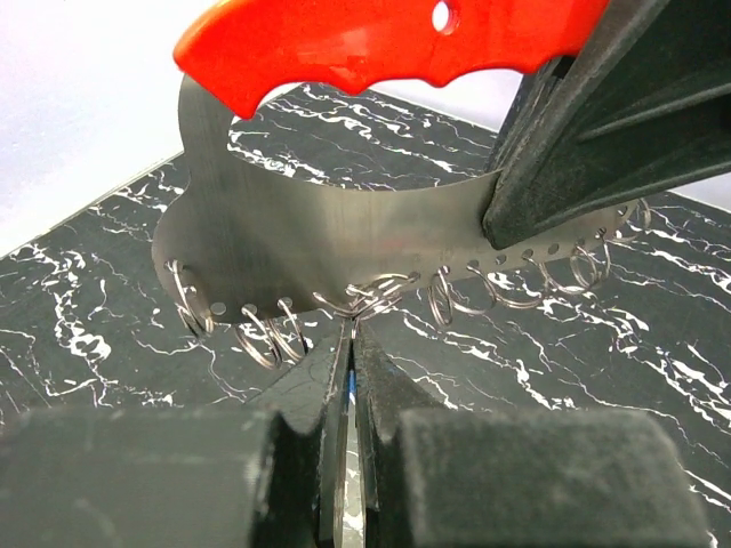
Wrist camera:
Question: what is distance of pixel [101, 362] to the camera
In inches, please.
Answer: Close to 15.3 in.

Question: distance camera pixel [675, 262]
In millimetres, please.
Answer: Approximately 455 mm.

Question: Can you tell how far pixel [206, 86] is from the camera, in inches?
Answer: Approximately 3.7 in.

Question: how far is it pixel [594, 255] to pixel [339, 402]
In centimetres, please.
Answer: About 45.3 cm, straight-line.

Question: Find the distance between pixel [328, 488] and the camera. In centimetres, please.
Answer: 6.3 cm, roughly.

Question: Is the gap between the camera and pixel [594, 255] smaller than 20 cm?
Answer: no

